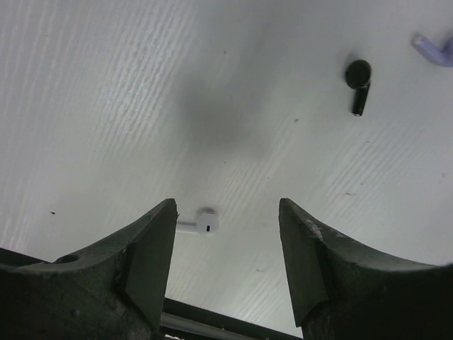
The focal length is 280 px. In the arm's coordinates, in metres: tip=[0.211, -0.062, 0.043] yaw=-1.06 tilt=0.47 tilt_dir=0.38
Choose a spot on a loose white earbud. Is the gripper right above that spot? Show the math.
Loose white earbud: pixel (202, 223)
Where the gripper would land: (223, 177)
Offset right in the image: about -0.016 m
Offset up in the image: about -0.036 m
Image right, in the arm's axes = (cos(yaw), sin(yaw)) = (cos(-1.06), sin(-1.06)) = (0.489, -0.872)
Image up, in the arm's axes = (-sin(yaw), cos(yaw)) = (0.872, 0.489)
Move = offset right * image right + offset up * image up = -0.016 * (0.489, -0.872) + (-0.036) * (0.872, 0.489) = (-0.039, -0.004) m
Goal = tip + move = (0.211, -0.062) + (-0.039, -0.004) = (0.172, -0.066) m
Distance to move = sqrt((-0.039)^2 + (-0.004)^2) = 0.039 m
Lined up (within 0.02 m)? 0.039 >= 0.02, so no
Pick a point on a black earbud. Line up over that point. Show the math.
Black earbud: pixel (358, 85)
Where the gripper would land: (223, 177)
Offset right in the image: about 0.076 m
Offset up in the image: about 0.058 m
Image right, in the arm's axes = (cos(yaw), sin(yaw)) = (cos(-1.06), sin(-1.06)) = (0.489, -0.872)
Image up, in the arm's axes = (-sin(yaw), cos(yaw)) = (0.872, 0.489)
Move = offset right * image right + offset up * image up = 0.076 * (0.489, -0.872) + 0.058 * (0.872, 0.489) = (0.088, -0.038) m
Goal = tip + move = (0.211, -0.062) + (0.088, -0.038) = (0.299, -0.100) m
Distance to move = sqrt(0.088^2 + (-0.038)^2) = 0.096 m
Lined up already (within 0.02 m)? 0.096 >= 0.02, so no
